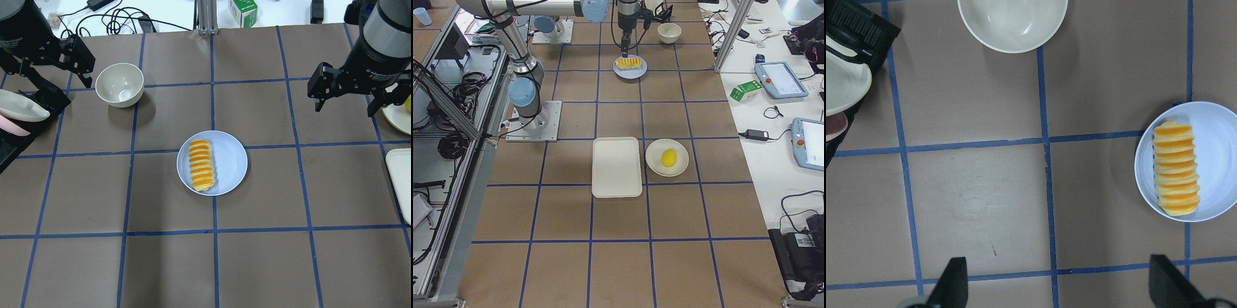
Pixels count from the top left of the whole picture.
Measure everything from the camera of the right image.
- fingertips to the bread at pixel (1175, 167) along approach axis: 31 centimetres
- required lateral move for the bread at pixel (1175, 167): Right
